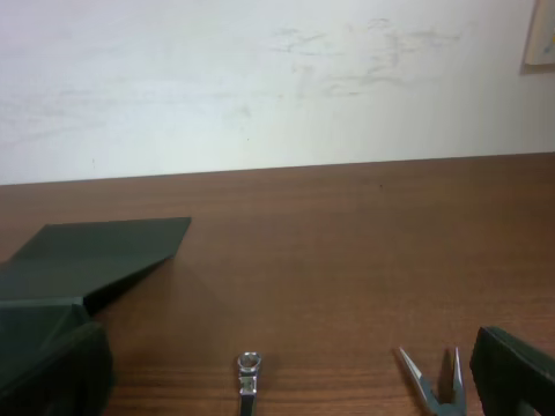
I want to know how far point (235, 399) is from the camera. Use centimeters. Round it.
27cm

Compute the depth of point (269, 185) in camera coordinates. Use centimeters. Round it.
57cm

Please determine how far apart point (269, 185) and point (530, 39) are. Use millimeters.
423mm

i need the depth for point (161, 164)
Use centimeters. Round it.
64cm

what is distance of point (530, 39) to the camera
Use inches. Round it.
20in

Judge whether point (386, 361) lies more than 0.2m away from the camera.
Yes

